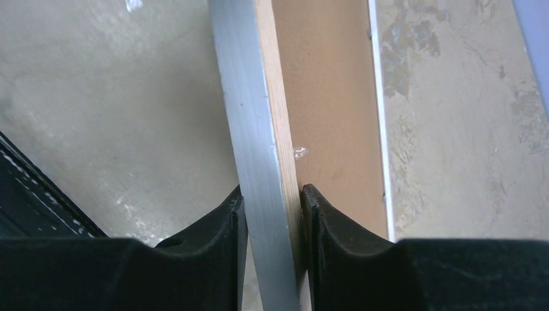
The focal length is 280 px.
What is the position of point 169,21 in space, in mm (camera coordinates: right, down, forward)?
(-121, -154, 308)

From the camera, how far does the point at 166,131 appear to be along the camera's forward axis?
322 mm

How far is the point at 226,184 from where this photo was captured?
353 millimetres

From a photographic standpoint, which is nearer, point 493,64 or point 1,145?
point 1,145

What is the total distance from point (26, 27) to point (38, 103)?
0.237 ft

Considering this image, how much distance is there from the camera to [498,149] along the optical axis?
50.7 cm

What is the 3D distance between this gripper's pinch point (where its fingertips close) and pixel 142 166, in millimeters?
230

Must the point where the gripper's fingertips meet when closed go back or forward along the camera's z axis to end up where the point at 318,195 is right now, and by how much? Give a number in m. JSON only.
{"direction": "back", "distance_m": 0.023}

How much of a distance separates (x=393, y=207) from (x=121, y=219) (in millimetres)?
383

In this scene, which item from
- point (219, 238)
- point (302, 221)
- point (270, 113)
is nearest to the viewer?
point (219, 238)

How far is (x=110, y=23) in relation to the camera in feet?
0.95

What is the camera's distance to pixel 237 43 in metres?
0.11

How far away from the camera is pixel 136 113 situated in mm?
309

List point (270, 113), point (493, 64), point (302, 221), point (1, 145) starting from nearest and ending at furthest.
point (270, 113), point (302, 221), point (1, 145), point (493, 64)

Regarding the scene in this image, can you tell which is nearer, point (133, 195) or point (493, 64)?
point (133, 195)

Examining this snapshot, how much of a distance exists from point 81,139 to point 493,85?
62.0 cm

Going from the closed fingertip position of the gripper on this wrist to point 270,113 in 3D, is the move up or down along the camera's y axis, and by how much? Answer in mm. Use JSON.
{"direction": "up", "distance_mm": 34}

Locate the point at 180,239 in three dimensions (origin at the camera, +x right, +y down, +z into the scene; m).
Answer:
(-0.027, 0.022, 0.076)

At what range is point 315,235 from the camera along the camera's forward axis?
0.11 meters

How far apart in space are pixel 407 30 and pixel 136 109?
1.260 ft

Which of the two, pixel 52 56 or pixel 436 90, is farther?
pixel 436 90

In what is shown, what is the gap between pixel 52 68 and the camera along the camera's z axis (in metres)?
0.28

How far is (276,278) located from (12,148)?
1.024 feet

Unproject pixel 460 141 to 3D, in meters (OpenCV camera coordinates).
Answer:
(0.307, -0.032, 0.474)

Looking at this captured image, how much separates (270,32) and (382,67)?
1.083 ft

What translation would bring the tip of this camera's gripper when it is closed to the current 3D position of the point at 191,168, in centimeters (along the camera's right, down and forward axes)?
(-10.4, -0.6, 18.7)

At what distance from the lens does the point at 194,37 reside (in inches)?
12.53
